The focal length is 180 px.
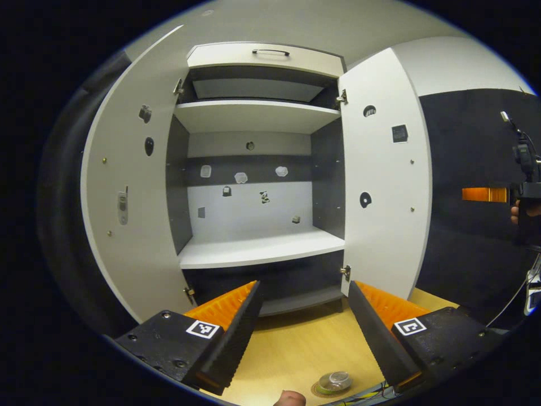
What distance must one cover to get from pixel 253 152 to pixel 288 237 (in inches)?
14.88

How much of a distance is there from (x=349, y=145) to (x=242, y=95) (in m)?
0.502

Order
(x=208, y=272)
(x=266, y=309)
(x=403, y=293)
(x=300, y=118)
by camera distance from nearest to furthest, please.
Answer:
(x=403, y=293), (x=266, y=309), (x=300, y=118), (x=208, y=272)

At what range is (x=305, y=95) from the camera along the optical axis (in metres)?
0.607

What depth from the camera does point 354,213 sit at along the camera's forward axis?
41.6 centimetres

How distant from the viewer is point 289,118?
0.524 meters

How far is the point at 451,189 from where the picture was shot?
2.265 feet

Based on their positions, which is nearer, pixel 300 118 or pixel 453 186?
pixel 300 118

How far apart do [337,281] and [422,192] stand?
17.19 inches

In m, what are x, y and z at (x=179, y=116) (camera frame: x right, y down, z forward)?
(-0.279, -0.280, 0.421)

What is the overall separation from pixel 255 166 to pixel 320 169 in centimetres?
24.7

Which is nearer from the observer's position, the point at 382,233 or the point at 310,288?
the point at 382,233

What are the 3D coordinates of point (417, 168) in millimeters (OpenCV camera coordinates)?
(243, -69, 224)

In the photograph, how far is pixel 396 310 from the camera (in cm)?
7.1

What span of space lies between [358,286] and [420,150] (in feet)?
0.896

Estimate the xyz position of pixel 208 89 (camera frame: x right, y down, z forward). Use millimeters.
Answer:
(-257, -475, 521)

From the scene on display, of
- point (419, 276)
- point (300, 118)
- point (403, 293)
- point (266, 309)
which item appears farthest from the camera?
point (419, 276)

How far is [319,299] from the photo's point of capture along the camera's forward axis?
457 mm

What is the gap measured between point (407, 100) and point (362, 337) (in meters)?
0.715

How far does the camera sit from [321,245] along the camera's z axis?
0.484 metres

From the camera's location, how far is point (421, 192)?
0.220 meters

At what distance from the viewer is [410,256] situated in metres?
0.236

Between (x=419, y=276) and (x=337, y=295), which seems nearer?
(x=337, y=295)
